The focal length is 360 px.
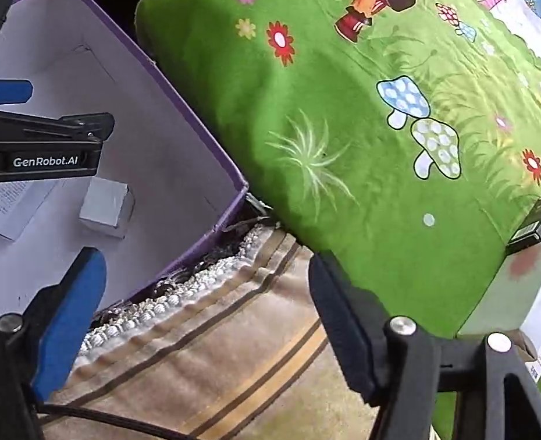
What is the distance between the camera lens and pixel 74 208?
0.916ft

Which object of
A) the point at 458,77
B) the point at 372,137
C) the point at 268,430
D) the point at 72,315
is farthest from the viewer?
the point at 458,77

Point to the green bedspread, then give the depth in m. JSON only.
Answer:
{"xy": [319, 86], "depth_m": 0.261}

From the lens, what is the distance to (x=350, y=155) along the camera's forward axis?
249mm

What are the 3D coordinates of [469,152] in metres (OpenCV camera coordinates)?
(0.179, -0.050, 0.279)

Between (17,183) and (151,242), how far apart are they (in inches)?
4.97

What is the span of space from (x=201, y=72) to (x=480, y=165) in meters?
0.250

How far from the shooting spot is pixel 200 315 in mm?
167

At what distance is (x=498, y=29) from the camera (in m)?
0.368

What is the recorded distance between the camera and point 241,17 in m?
0.235

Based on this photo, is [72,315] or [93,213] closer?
[72,315]

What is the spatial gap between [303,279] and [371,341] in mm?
122

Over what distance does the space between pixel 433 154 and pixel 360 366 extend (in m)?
0.236

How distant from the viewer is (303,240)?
233 millimetres

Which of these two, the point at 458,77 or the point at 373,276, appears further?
the point at 458,77

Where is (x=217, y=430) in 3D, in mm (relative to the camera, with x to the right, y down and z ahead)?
(-17, 85, 124)

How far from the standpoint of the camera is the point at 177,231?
0.286 metres

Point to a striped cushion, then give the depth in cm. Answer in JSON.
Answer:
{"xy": [202, 406], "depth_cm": 12.9}

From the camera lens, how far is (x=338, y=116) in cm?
25.7
